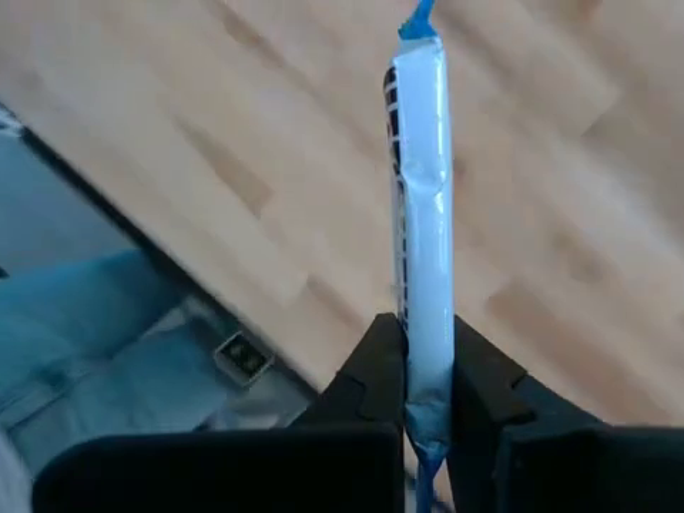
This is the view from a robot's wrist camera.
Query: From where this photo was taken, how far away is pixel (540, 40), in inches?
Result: 11.2 in
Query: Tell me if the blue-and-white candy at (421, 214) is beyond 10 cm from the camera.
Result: Nope
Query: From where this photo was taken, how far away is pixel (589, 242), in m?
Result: 0.316 m
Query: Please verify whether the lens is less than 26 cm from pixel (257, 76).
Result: Nope
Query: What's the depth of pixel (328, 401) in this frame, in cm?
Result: 6.6 cm
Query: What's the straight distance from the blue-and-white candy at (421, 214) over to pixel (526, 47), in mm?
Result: 271 mm
